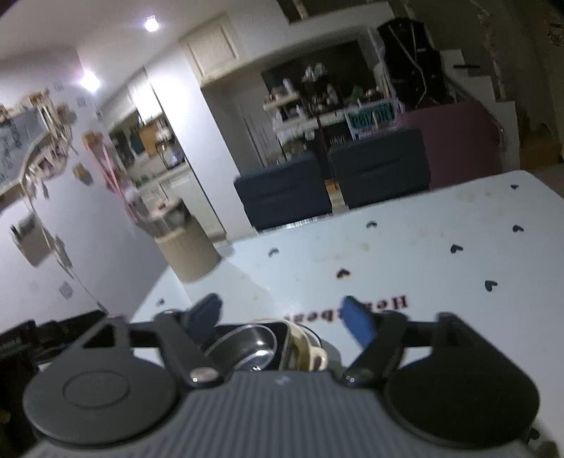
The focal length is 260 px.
Operator: Compute the depth of the point at 271,73 in camera coordinates. Answer in feet.
Robot: 6.8
Operator: the point at 73,128 vs the point at 127,131, which is further away
Robot: point at 127,131
Operator: How far are the point at 179,171 and the point at 344,63 from each other? Answer in feet.
Robot: 6.2
Operator: how far the point at 216,162 from the point at 117,251
Answer in feet.
Robot: 4.6
Operator: How far from the camera would you say the point at 179,171 is? Answer in feet.
Robot: 8.0
Operator: Quick one: depth of the point at 216,162? Answer in feet.
Robot: 7.4
